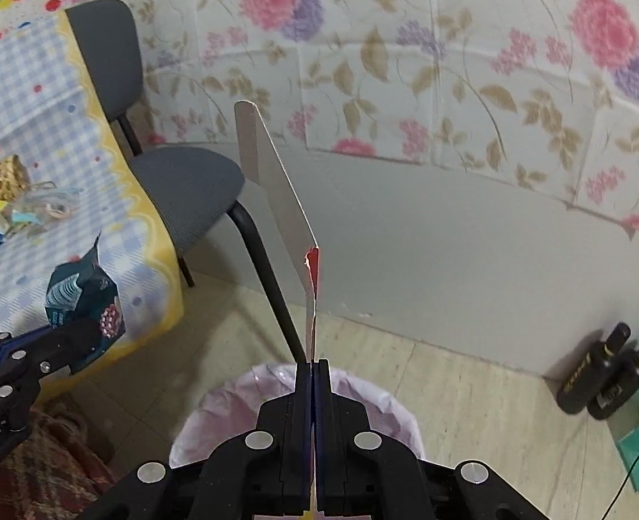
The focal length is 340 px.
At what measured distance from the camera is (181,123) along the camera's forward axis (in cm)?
68.0

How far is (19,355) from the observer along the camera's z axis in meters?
0.097

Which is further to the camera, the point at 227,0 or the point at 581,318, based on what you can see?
the point at 581,318

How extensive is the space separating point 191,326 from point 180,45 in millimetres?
675

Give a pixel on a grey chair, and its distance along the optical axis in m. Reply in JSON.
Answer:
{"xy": [189, 186], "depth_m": 0.361}

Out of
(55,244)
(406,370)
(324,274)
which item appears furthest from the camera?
(324,274)

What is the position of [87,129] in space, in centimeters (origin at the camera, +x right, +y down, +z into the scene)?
(-40.4, -24.0, 47.3)

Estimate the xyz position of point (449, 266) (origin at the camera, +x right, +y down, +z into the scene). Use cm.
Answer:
(23.7, 1.0, 59.7)

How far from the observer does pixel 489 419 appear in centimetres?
58.1

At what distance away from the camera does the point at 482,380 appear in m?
0.652

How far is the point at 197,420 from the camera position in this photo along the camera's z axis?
33.8 cm

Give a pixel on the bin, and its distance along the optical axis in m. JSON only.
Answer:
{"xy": [391, 419], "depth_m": 0.337}

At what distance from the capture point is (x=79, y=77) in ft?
1.429

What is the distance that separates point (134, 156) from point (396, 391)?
2.206 ft

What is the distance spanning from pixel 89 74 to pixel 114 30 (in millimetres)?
99

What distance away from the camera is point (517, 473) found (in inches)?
18.90

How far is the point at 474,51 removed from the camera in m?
0.370

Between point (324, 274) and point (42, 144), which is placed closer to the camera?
point (42, 144)

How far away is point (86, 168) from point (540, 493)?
39.88 inches

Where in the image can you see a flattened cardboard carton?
(284, 186)
